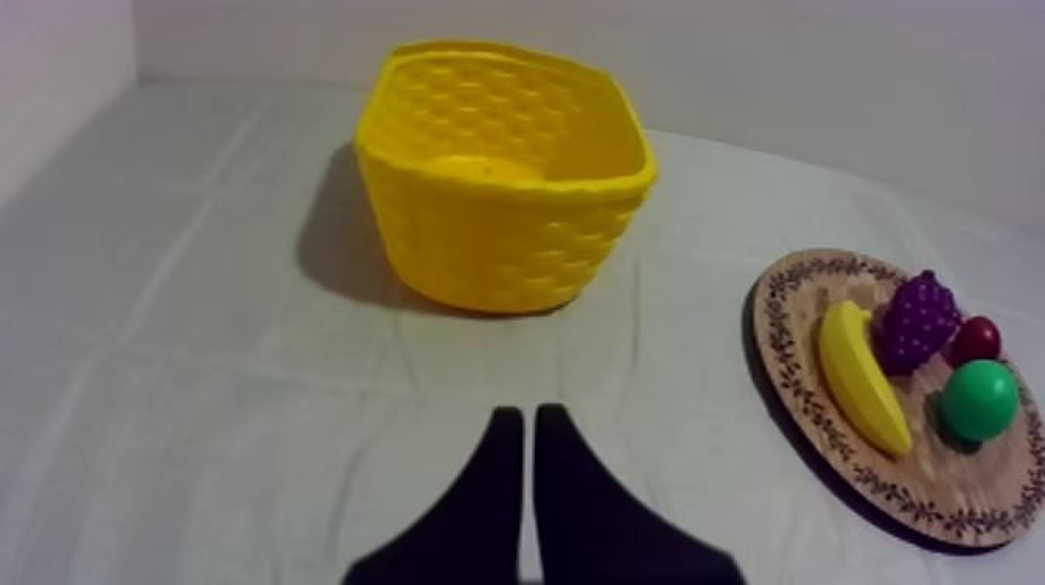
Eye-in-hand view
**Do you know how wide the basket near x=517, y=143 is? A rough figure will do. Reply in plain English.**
Around 18 cm across.

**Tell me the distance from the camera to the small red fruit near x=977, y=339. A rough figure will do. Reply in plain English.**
The small red fruit near x=977, y=339 sits about 44 cm away.

